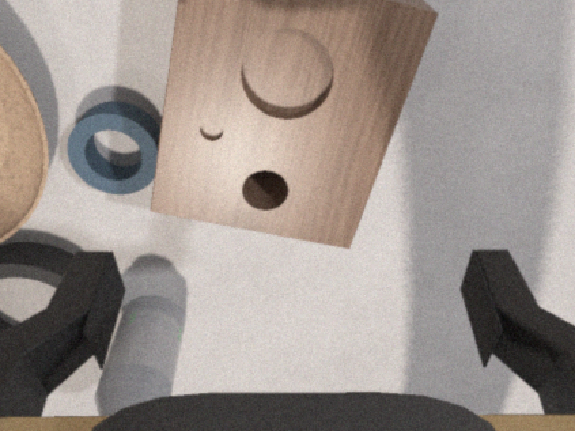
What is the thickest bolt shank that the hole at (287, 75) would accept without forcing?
4.0 cm.
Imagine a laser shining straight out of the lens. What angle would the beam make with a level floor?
57°.
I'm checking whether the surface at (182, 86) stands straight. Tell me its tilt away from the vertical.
90°.
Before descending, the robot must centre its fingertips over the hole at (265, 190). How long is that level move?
4.0 cm.
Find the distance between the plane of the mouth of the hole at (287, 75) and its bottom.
0.7 cm.
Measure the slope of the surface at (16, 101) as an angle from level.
30°.
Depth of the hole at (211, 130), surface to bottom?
0.3 cm.
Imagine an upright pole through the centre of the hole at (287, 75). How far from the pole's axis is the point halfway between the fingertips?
1.9 cm.
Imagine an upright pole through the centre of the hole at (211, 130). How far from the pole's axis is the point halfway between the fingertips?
3.4 cm.
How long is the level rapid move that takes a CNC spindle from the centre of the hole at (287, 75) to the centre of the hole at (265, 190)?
5.8 cm.
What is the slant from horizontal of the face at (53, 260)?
90°.
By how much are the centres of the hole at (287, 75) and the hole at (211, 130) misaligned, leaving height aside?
4.3 cm.
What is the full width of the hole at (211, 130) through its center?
1.1 cm.
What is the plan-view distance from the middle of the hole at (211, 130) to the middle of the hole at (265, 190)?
4.0 cm.
